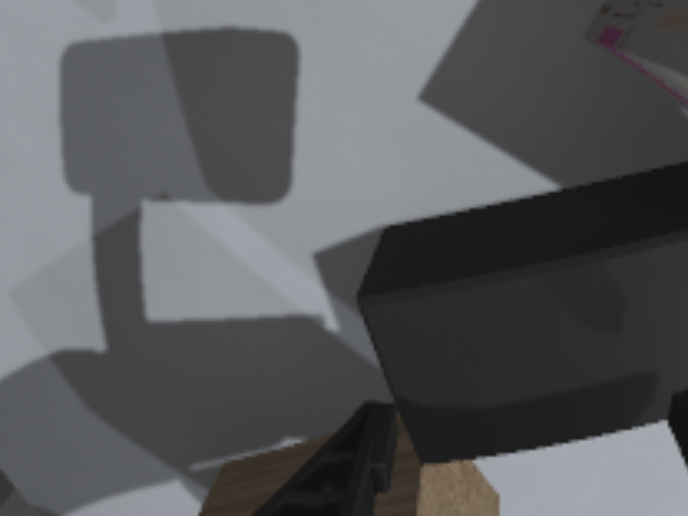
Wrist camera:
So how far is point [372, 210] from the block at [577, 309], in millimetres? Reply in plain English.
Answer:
My estimate is 56 millimetres.
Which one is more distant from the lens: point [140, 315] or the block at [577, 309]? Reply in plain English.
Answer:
Point [140, 315] is more distant.
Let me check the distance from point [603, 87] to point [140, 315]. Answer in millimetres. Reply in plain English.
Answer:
approx 141 millimetres
